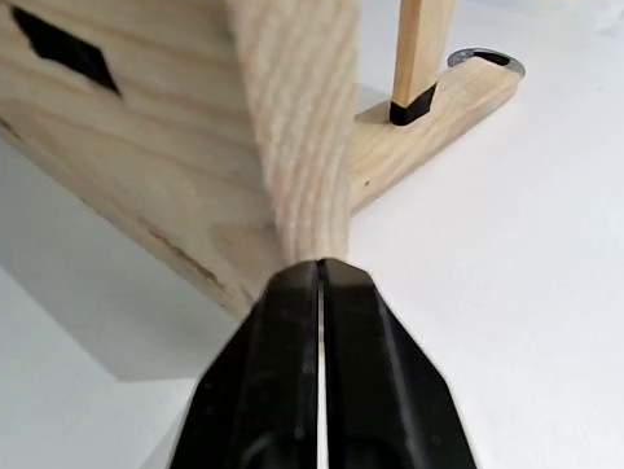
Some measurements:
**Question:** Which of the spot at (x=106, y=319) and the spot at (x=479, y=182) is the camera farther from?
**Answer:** the spot at (x=479, y=182)

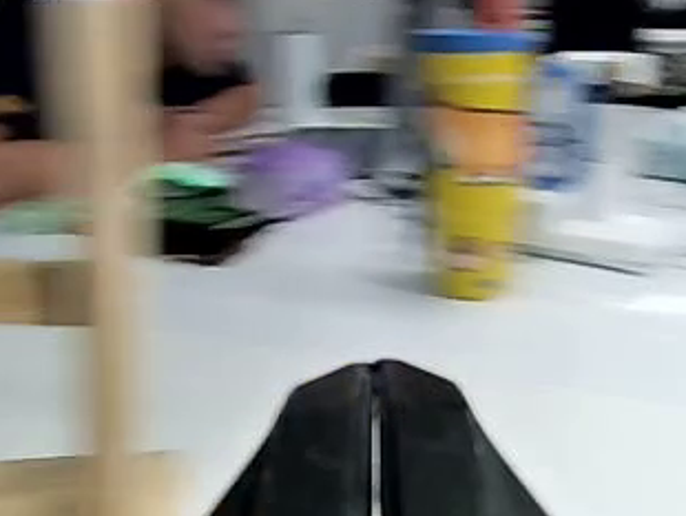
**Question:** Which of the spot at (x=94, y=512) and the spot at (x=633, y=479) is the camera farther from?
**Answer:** the spot at (x=633, y=479)

